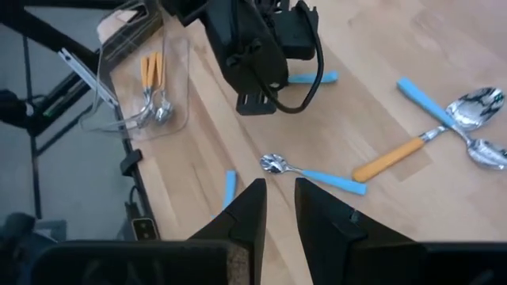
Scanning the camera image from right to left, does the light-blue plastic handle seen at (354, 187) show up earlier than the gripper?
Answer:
yes
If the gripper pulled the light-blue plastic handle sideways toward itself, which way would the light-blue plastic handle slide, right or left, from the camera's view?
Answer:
left
